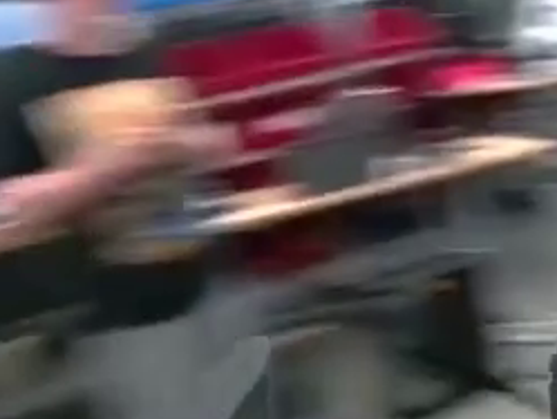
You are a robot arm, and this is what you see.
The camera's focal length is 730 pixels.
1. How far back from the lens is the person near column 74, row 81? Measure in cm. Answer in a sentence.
Along the camera's viewing axis, the person near column 74, row 81 is 142.4 centimeters out.
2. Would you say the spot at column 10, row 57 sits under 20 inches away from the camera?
no
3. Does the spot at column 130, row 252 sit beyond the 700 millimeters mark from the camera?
yes
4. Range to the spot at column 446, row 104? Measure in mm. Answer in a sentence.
The spot at column 446, row 104 has a depth from the camera of 4079 millimeters.
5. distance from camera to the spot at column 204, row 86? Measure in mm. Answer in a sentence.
Along the camera's viewing axis, the spot at column 204, row 86 is 3983 millimeters out.
